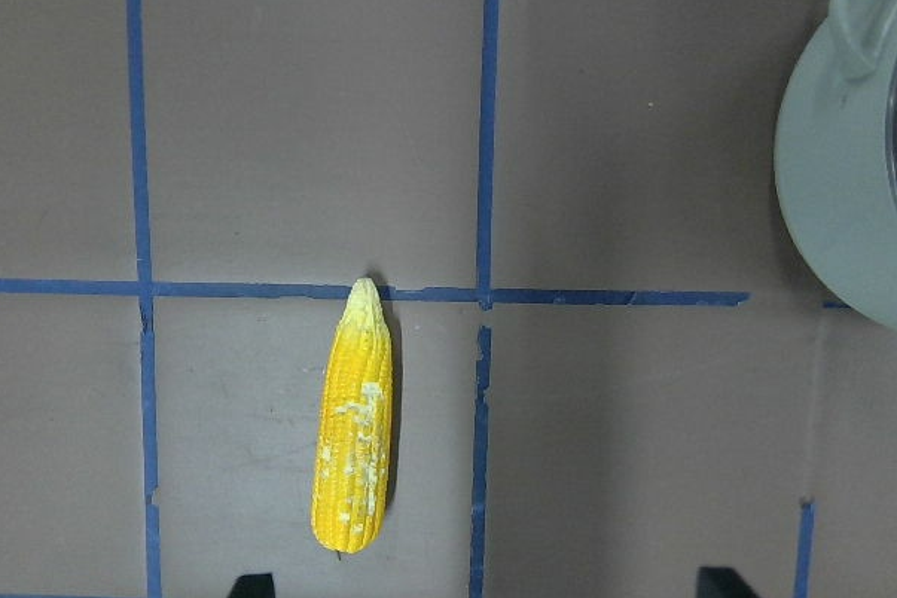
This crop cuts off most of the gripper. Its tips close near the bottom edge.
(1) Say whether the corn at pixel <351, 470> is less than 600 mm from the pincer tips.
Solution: Yes
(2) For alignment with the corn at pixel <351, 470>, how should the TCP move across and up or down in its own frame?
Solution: Left by 64 mm, down by 61 mm
